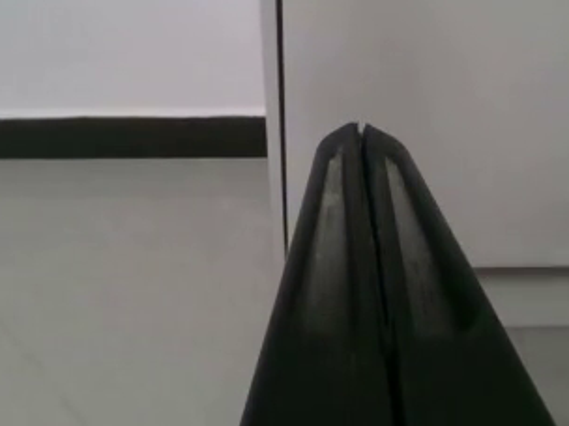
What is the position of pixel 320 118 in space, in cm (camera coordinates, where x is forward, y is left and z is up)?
(35.1, -2.1, 5.5)

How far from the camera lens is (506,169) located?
15.38 inches

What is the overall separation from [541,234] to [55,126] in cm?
49.4

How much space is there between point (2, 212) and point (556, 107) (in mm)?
559

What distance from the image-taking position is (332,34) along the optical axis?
30.5 centimetres

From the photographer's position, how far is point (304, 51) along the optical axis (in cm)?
31.3

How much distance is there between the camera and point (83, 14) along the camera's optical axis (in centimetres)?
55.7

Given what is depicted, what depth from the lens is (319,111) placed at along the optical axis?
0.35 meters

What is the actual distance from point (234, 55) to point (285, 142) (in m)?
0.26

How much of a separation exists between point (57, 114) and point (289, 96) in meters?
0.40

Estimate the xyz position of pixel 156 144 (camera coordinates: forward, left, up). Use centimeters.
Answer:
(66.9, 14.2, 7.6)

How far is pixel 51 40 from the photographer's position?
578mm

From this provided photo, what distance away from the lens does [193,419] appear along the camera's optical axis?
54.1cm

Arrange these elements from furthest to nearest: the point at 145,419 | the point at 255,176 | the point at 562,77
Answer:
the point at 255,176 > the point at 145,419 > the point at 562,77

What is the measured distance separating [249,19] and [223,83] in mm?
80

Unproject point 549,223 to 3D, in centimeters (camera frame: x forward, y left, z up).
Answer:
(43.9, -19.5, -0.8)

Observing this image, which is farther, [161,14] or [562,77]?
[161,14]

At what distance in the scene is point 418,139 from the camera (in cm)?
36.7

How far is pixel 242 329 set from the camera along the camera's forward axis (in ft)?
1.91

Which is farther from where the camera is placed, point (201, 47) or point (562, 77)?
point (201, 47)

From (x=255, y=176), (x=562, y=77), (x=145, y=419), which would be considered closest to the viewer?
(x=562, y=77)

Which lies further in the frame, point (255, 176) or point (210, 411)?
point (255, 176)
